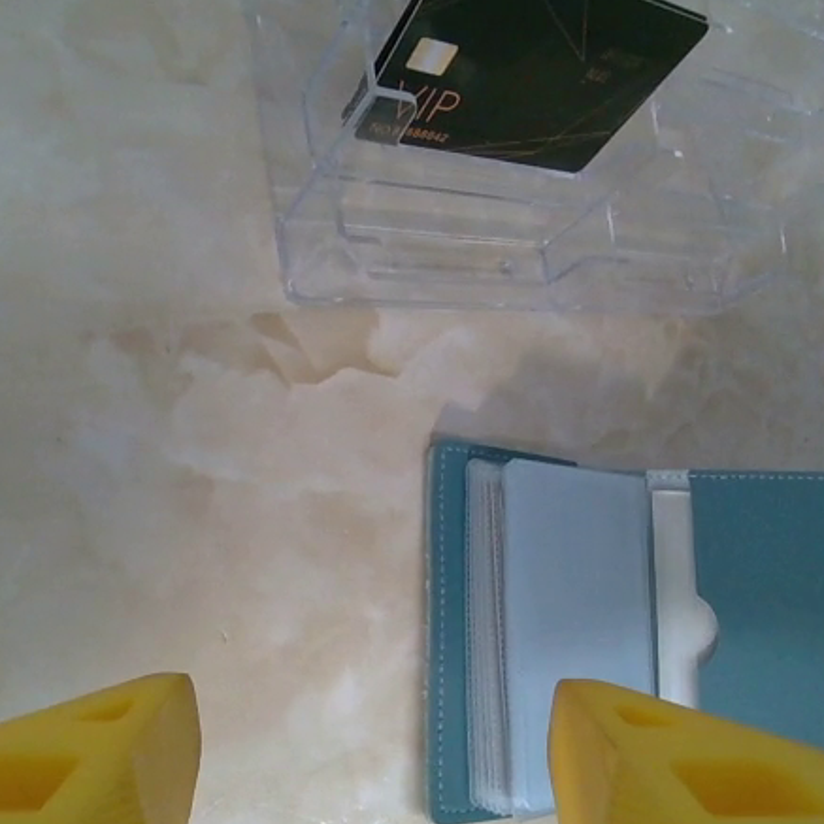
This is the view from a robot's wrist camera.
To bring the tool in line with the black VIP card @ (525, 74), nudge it right.
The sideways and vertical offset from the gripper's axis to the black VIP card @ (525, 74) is 0.038 metres right and 0.074 metres up.
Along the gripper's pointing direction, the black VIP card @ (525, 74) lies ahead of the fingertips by 0.140 metres.
